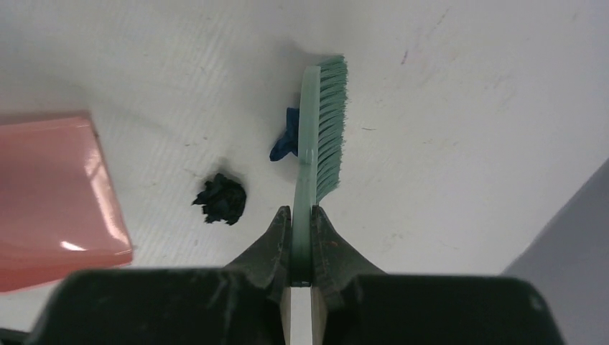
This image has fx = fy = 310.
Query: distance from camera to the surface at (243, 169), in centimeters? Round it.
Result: Depth: 28 centimeters.
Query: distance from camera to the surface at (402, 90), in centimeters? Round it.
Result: Depth: 28 centimeters.
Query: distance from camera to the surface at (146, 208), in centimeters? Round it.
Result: Depth: 28 centimeters.
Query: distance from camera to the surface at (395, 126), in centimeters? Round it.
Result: Depth: 29 centimeters.
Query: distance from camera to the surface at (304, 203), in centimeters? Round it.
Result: Depth: 13 centimeters.
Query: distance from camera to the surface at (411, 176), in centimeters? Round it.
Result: Depth: 32 centimeters.
